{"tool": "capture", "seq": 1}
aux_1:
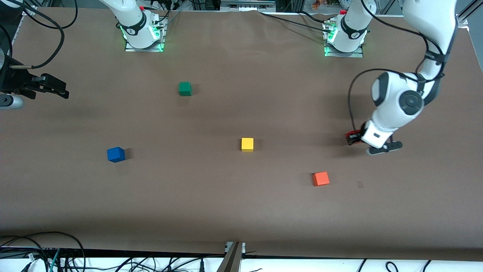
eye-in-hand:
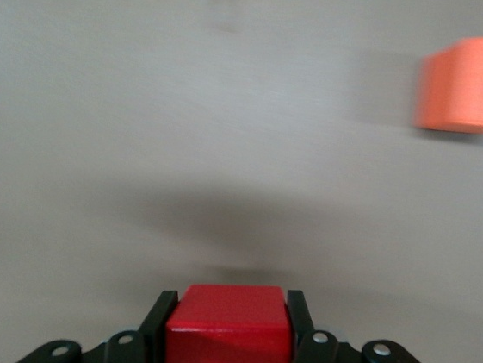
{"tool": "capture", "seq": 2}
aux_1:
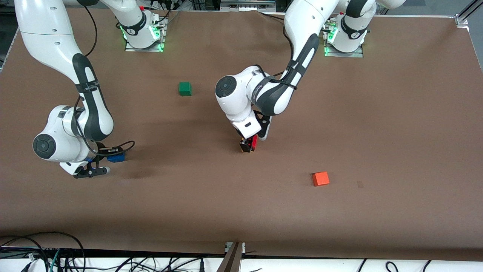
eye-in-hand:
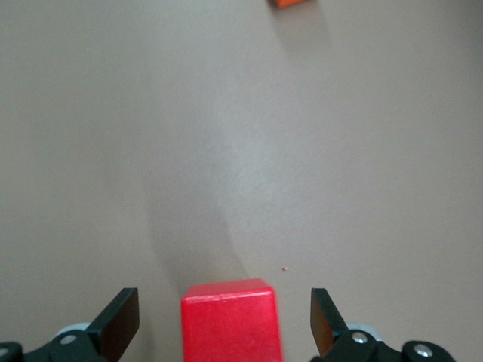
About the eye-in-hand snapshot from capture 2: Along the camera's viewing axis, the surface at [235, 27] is 11.3 in out.
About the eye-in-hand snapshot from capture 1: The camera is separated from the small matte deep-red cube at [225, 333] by 4.9 in.
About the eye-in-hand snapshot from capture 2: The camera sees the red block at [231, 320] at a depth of 6.0 in.
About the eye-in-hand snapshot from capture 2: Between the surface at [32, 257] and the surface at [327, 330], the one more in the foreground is the surface at [327, 330].
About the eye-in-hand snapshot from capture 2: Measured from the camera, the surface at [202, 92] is 10.8 in away.
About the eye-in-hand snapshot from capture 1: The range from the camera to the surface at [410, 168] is 9.0 in.
